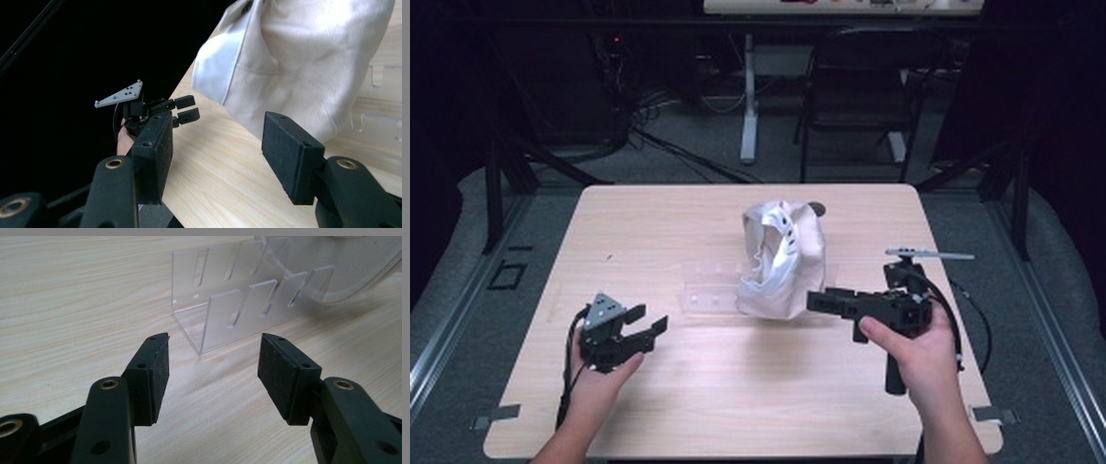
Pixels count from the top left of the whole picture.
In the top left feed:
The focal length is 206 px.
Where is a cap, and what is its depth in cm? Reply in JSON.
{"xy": [304, 62], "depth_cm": 15.2}
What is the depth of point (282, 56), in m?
0.156
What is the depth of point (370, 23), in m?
0.127
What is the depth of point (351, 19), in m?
0.128
